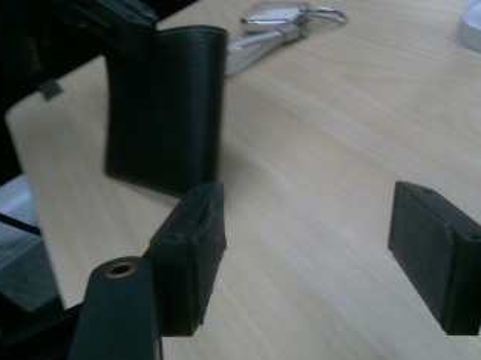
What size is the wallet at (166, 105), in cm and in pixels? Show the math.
True span ≈ 9.5 cm
Edge pixels: (166, 29), (166, 192)
Span in pixels = 192 - 29 = 163 px
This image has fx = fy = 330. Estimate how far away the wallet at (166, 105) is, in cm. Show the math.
Distance = focal length * true span / span in pixels = 330 * 9.5 / 163 = 19.2 cm
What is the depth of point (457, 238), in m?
0.070
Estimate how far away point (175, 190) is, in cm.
20.7
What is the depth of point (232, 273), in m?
0.176
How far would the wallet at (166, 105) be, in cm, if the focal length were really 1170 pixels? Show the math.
Distance = focal length * true span / span in pixels = 1170 * 9.5 / 163 = 68.2 cm
